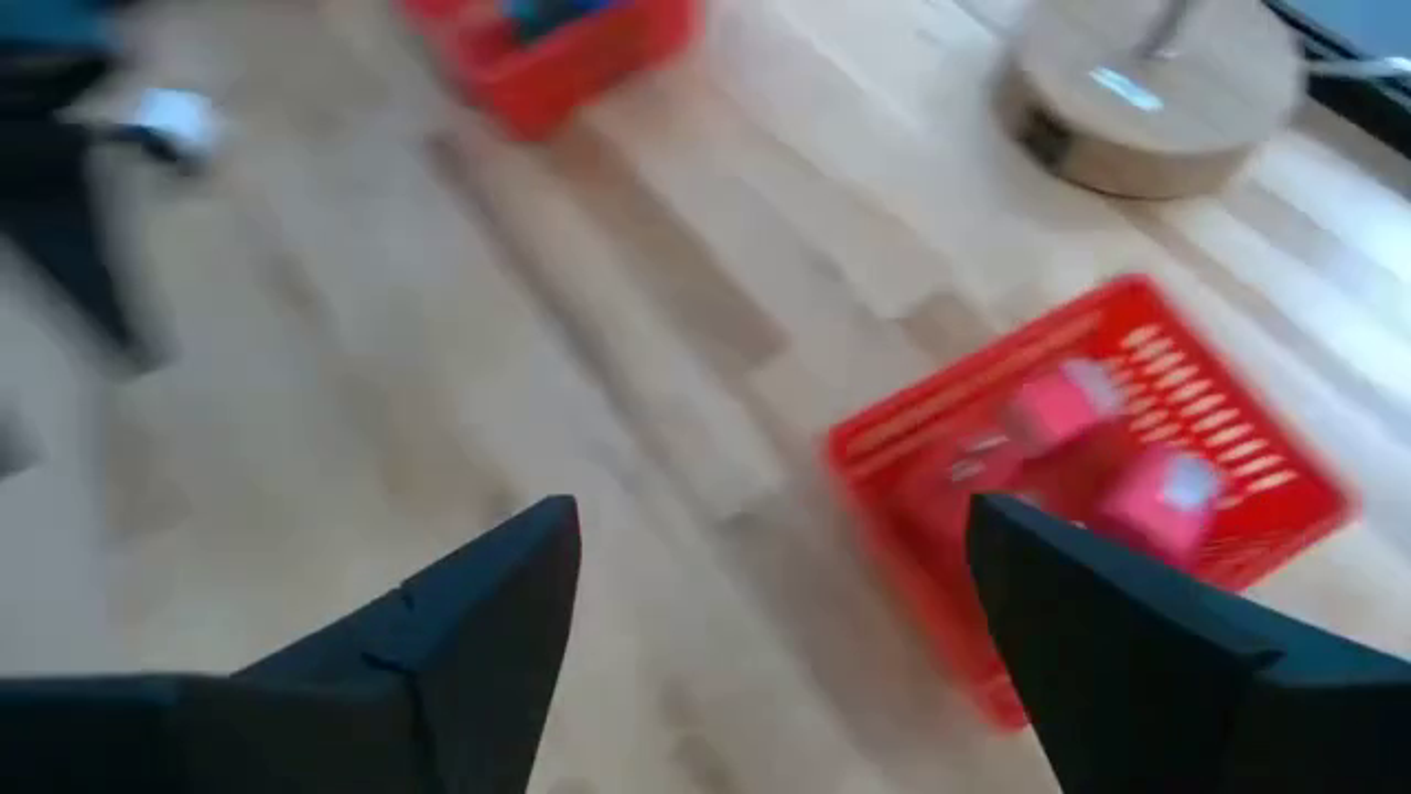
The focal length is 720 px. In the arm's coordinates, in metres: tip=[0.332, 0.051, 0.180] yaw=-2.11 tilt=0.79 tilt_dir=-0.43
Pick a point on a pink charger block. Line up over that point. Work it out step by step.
Pink charger block: at (1158, 506)
Spot straight below the gripper: (801, 644)
Offset right in the image ≈ 0.136 m
Offset up in the image ≈ 0.047 m
Image right, in the arm's axes = (cos(yaw), sin(yaw)) = (cos(-2.11), sin(-2.11)) = (-0.513, -0.858)
Image up, in the arm's axes = (-sin(yaw), cos(yaw)) = (0.858, -0.513)
Move = offset right · image right + offset up · image up = 0.136 · (-0.513, -0.858) + 0.047 · (0.858, -0.513) = (-0.029, -0.141) m
Goal = tip + move = (0.332, 0.051) + (-0.029, -0.141) = (0.303, -0.090) m
Length of the move = √((-0.029)² + (-0.141)²) = 0.144 m
Lined up before moving (within 0.02 m)? 0.144 ≥ 0.02, so no
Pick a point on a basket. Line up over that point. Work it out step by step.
Basket: at (1193, 409)
Spot straight below the gripper: (801, 644)
Offset right in the image ≈ 0.156 m
Offset up in the image ≈ 0.084 m
Image right, in the arm's axes = (cos(yaw), sin(yaw)) = (cos(-2.11), sin(-2.11)) = (-0.513, -0.858)
Image up, in the arm's axes = (-sin(yaw), cos(yaw)) = (0.858, -0.513)
Move = offset right · image right + offset up · image up = 0.156 · (-0.513, -0.858) + 0.084 · (0.858, -0.513) = (-0.008, -0.177) m
Goal = tip + move = (0.332, 0.051) + (-0.008, -0.177) = (0.324, -0.126) m
Length of the move = √((-0.008)² + (-0.177)²) = 0.177 m
Lined up before moving (within 0.02 m)? 0.177 ≥ 0.02, so no
